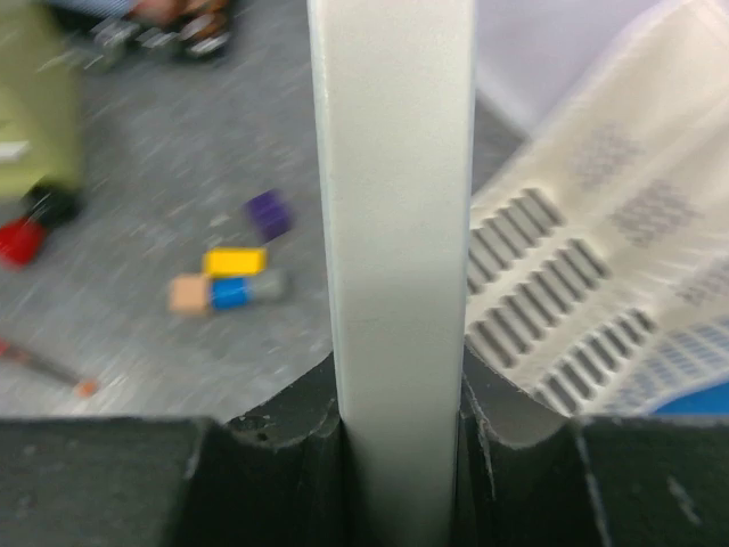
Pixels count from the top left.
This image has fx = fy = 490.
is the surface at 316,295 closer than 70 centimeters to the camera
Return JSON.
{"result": true}
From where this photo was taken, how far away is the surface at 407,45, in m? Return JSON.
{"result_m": 0.061}
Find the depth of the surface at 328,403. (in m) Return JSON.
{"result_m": 0.086}
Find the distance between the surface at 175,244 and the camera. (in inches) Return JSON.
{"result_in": 19.5}
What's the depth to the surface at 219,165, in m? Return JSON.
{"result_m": 0.530}
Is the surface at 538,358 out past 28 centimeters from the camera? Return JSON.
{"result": true}
